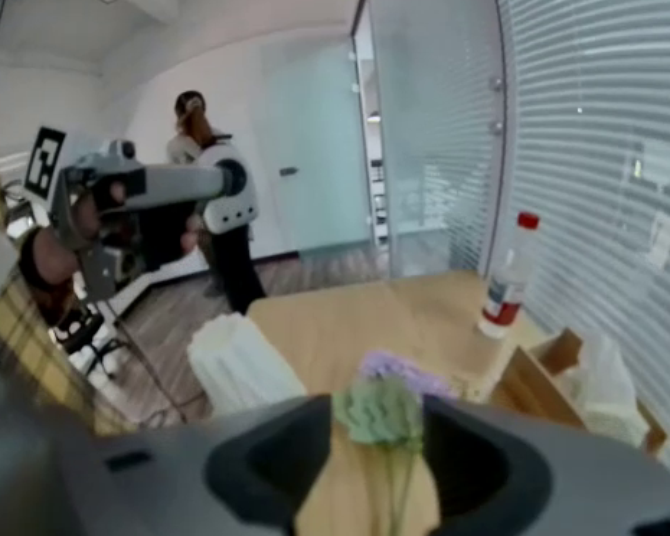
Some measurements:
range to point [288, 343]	405 millimetres
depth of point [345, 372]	325 millimetres
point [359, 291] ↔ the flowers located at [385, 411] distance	352 millimetres
